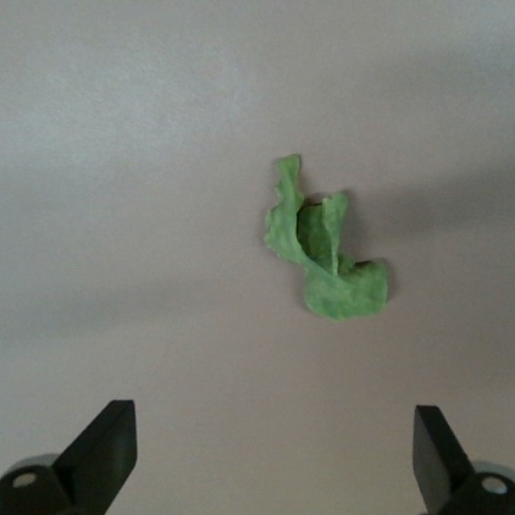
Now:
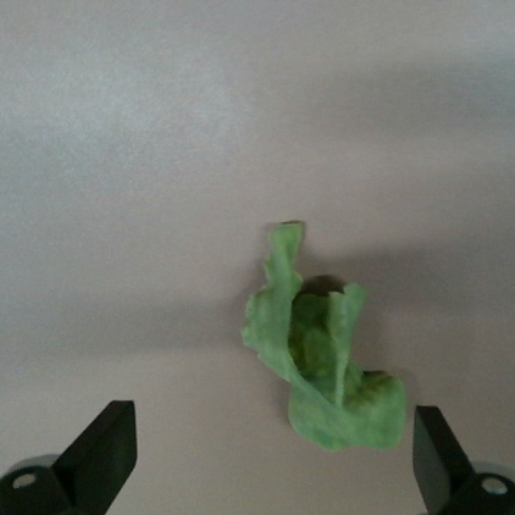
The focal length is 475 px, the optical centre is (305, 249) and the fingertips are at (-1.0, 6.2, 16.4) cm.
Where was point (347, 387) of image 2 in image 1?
[342, 266]
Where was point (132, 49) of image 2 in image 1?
[169, 45]
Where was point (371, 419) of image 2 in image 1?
[361, 286]
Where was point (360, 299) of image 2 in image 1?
[345, 203]
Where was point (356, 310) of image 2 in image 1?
[343, 210]
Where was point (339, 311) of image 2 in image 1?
[330, 210]
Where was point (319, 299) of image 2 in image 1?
[316, 208]
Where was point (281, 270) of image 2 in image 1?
[287, 188]
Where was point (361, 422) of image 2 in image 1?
[353, 288]
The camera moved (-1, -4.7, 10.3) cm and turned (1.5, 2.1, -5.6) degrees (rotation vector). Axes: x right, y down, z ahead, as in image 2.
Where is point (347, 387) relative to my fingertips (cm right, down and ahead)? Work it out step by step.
Same point in image 1: (342, 266)
Lens distortion: small
Corrected for the turn = (342, 266) rotated by (-1.5, -2.1, 5.6) degrees = (322, 281)
Disparity in y = 281 − 387 = -106 px
Pixels from centre = 281 − 249 = 32 px
Depth = (focal length × move down − pixels from centre × move ahead) / disparity = (475 × (-4.7) − 32 × 10.3) / (-106) = (-2232.5 − 329.6) / (-106) = -2562.1 / (-106) = 24.2 cm
Right of the camera = (x − centre x) × depth / focal length = (347 − 305) × 24.2 / 475 = 2.1 cm
Down from the camera = (y − centre y) × depth / focal length = (387 − 249) × 24.2 / 475 = 7.0 cm
Offset = (right, down, depth) − fingertips = (2.1, 7.0, 24.2) − (-1.0, 6.2, 16.4) = (3.1, 0.8, 7.8) cm
Would the fingertips close on that exact spot? no
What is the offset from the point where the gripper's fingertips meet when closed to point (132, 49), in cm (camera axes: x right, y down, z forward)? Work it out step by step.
Same point in image 1: (169, 45)
Lens distortion: small
Corrected for the turn = (169, 45) rotated by (-1.5, -2.1, 5.6) degrees = (172, 44)
Disparity in x = 172 − 132 = 40 px
Pixels from centre = 172 − 305 = -133 px
Depth = (focal length × move right − pixels from centre × move ahead) / disparity = (475 × (-1) − (-133) × 10.3) / 40 = (-475 − (-1369.9)) / 40 = 894.9 / 40 = 22.4 cm
Right of the camera = (x − centre x) × depth / focal length = (132 − 305) × 22.4 / 475 = -8.2 cm
Down from the camera = (y − centre y) × depth / focal length = (49 − 249) × 22.4 / 475 = -9.4 cm
Offset = (right, down, depth) − fingertips = (-8.2, -9.4, 22.4) − (-1.0, 6.2, 16.4) = (-7.2, -15.6, 6.0) cm
Would the fingertips close on that exact spot? no
